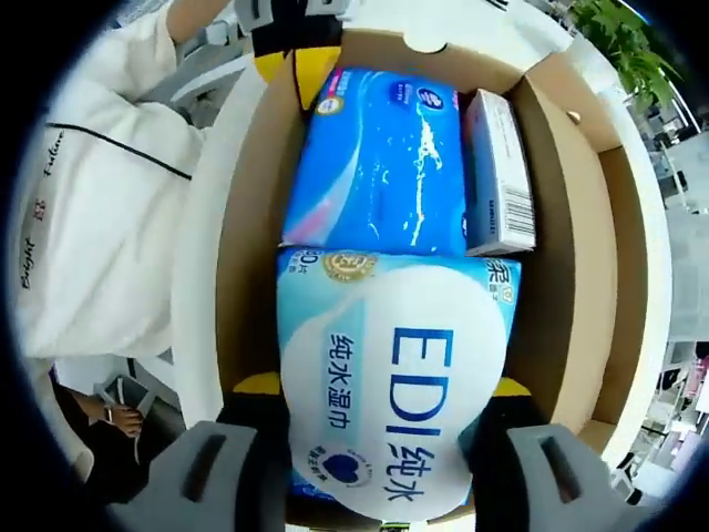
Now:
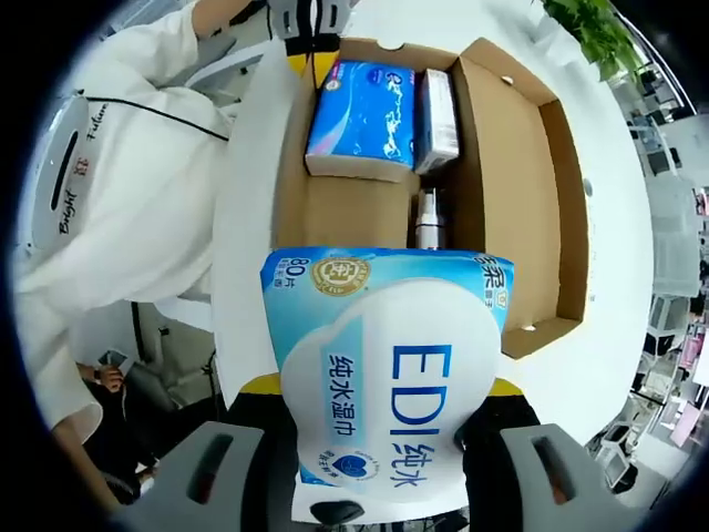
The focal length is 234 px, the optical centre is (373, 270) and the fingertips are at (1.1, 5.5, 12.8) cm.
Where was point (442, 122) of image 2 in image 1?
[512, 184]
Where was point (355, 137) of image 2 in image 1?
[368, 210]
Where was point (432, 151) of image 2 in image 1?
[499, 241]
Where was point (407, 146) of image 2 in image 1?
[458, 228]
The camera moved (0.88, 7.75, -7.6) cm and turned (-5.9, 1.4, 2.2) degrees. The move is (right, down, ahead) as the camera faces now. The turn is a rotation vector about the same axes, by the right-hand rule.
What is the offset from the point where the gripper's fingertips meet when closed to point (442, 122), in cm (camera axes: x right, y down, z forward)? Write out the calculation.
In image 1: (512, 184)
Lens distortion: noticeable, but triangulation still works here
Corrected for the turn = (512, 184) rotated by (5.9, -1.4, -2.2) degrees = (507, 152)
Shift in x = 507 − 442 = 65 px
Pixels from centre = 507 − 373 = 134 px
Depth = (focal length × move right − pixels from centre × move ahead) / shift = (234 × 0.88 − 134 × (-7.6)) / 65 = (205.92 − (-1018.4)) / 65 = 1224.32 / 65 = 18.8 cm
Right of the camera ≈ 6.8 cm
Down from the camera ≈ -14.4 cm
From the fingertips = (right, down, depth) − fingertips = (6.8, -14.4, 18.8) − (1.1, 5.5, 12.8) = (5.7, -19.9, 6.0) cm
If I closed now, would that point be between the fingertips? no
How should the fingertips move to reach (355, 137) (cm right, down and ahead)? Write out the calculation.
In image 1: (368, 210)
Lens distortion: too large to triangulate
Depth by eye ≈ 18.2 cm
Right of the camera ≈ -1.7 cm
Down from the camera ≈ -11.7 cm
From the fingertips = (right, down, depth) − fingertips = (-1.7, -11.7, 18.2) − (1.1, 5.5, 12.8) = (-2.8, -17.2, 5.4) cm
If I closed now, would that point be between the fingertips? no
